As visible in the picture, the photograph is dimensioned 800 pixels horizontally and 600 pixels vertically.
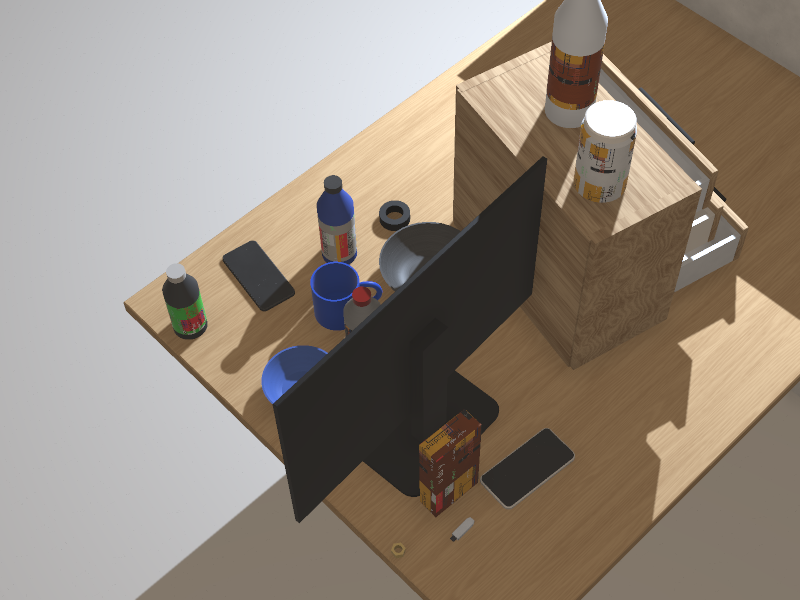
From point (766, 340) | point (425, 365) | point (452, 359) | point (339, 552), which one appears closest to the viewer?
point (425, 365)

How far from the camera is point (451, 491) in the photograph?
1.924 metres

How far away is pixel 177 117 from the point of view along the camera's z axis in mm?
3662

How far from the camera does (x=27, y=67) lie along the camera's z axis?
3.789 meters

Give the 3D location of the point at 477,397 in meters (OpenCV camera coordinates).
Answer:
(0.125, 0.157, 2.060)

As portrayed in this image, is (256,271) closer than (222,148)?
Yes

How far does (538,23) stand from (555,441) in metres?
0.955

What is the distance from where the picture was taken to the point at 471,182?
2116 millimetres

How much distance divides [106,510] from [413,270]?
115.4 cm

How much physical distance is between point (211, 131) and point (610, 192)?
78.83 inches

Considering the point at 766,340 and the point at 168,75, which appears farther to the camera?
the point at 168,75

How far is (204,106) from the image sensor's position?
3.684 meters

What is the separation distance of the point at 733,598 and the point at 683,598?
0.109m

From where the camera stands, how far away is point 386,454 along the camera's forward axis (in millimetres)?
2004

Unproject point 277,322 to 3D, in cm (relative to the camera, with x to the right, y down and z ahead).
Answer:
(-20.7, 3.8, 216.3)

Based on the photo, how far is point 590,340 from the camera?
204.9 centimetres

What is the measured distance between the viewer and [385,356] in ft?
5.802
